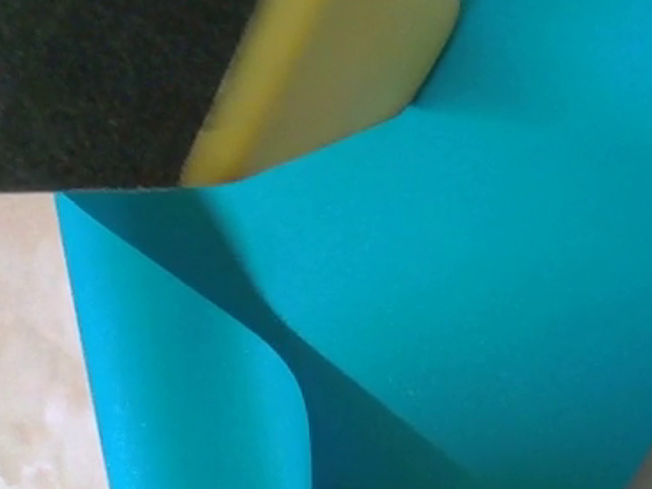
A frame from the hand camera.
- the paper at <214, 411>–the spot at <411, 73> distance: 5.7 cm
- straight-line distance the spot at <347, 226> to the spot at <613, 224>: 3.4 cm
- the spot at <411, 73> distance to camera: 8.3 cm
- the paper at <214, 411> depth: 10.5 cm
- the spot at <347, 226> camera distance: 9.5 cm
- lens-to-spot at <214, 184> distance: 6.3 cm
